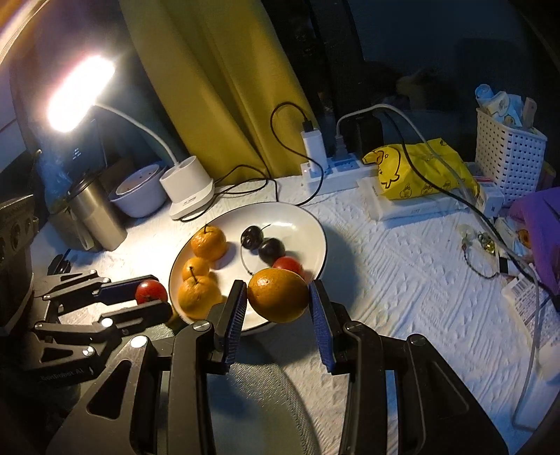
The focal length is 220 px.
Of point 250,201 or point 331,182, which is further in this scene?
point 250,201

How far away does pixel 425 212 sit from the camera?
21.1 cm

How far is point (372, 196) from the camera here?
0.813ft

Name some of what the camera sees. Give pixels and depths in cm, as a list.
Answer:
- desk [402, 280]: 17.2 cm
- dimpled orange [278, 295]: 10.9 cm

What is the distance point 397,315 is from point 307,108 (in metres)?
0.29

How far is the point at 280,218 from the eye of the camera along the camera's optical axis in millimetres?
265

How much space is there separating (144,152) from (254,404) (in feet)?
1.86

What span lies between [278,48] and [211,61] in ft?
0.37

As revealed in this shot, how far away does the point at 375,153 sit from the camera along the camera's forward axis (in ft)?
0.80

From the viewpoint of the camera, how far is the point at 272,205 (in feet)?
0.89

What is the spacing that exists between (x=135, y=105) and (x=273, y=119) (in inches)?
10.35

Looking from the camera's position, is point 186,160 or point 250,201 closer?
point 250,201

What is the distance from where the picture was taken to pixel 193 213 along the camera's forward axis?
0.38 meters

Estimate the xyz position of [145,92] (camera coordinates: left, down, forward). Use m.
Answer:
(0.252, -0.260, 0.291)

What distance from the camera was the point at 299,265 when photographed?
0.19 meters

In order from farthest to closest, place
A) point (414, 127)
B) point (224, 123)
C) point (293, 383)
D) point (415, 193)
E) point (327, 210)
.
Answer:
point (224, 123)
point (327, 210)
point (415, 193)
point (414, 127)
point (293, 383)

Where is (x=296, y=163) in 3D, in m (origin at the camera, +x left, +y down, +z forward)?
(-0.034, -0.113, 0.365)

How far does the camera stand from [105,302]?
4.97 inches
